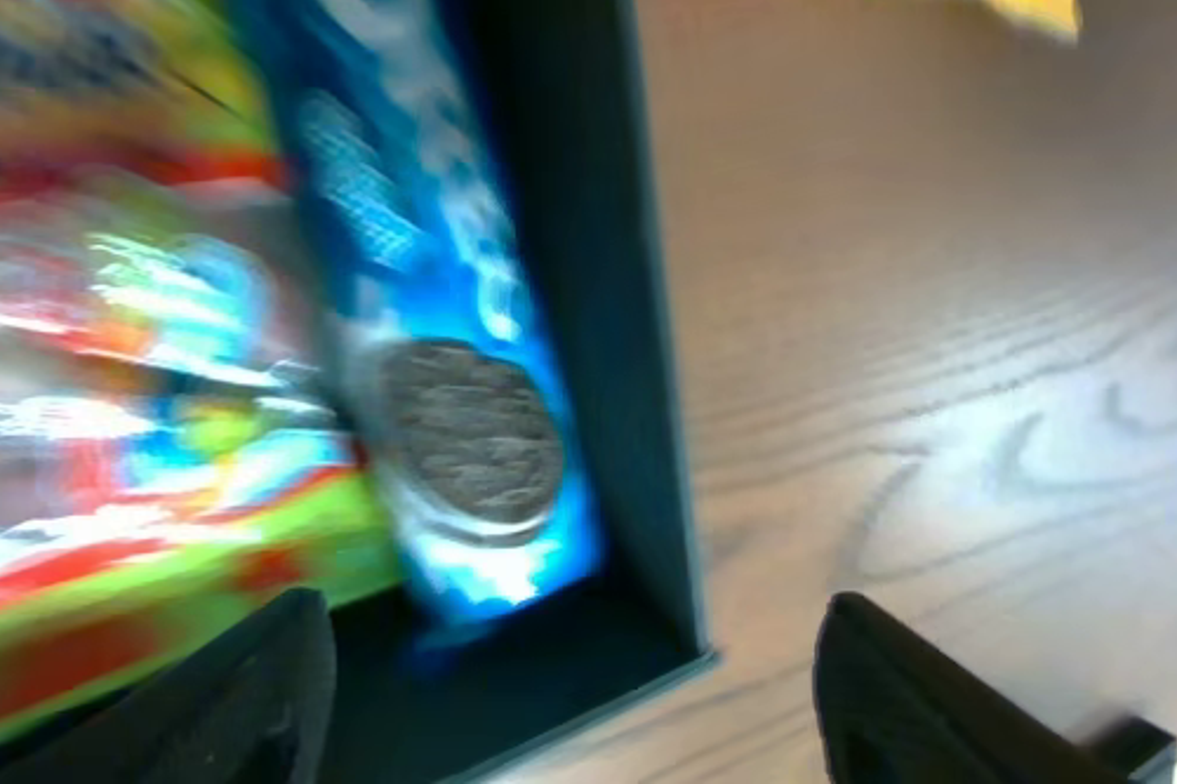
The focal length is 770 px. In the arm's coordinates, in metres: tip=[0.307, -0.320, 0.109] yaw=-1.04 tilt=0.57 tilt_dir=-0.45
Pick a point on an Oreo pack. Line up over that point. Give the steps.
Oreo pack: at (446, 368)
Where the gripper would land: (410, 488)
Offset right in the image ~ 0.007 m
Offset up in the image ~ 0.022 m
Image right, in the arm's axes = (cos(yaw), sin(yaw)) = (cos(-1.04), sin(-1.04)) = (0.506, -0.862)
Image up, in the arm's axes = (-sin(yaw), cos(yaw)) = (0.862, 0.506)
Move = offset right * image right + offset up * image up = 0.007 * (0.506, -0.862) + 0.022 * (0.862, 0.506) = (0.023, 0.005) m
Target = tip + move = (0.307, -0.320) + (0.023, 0.005) = (0.330, -0.315) m
Length of the move = sqrt(0.023**2 + 0.005**2) = 0.024 m
Already lined up (within 0.02 m)? 0.024 >= 0.02, so no
